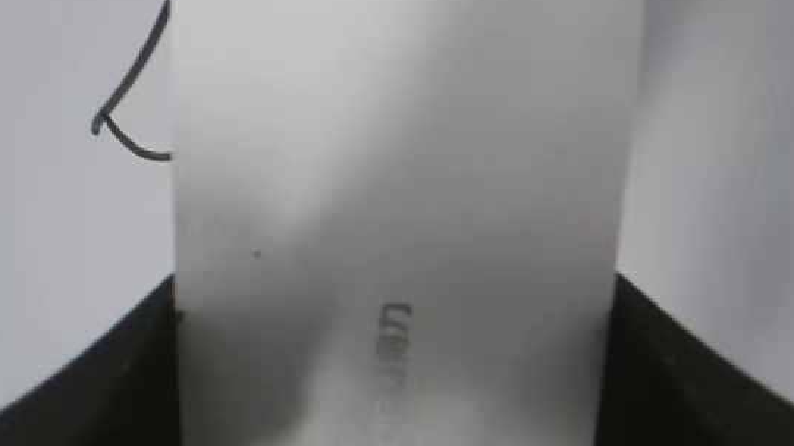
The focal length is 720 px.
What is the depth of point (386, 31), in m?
0.095
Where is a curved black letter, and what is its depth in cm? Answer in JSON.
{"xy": [137, 148], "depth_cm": 21.2}
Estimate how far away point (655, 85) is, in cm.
19.7
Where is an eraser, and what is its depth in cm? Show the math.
Position in the image: (405, 131)
Opposite edges: (175, 209), (620, 209)
Size in the image = 620 - 175 = 445 px
Actual size ~ 6.1 cm
Distance = focal length * actual size / size in the image = 720 * 6.1 / 445 = 9.9 cm
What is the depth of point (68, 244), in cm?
21.9
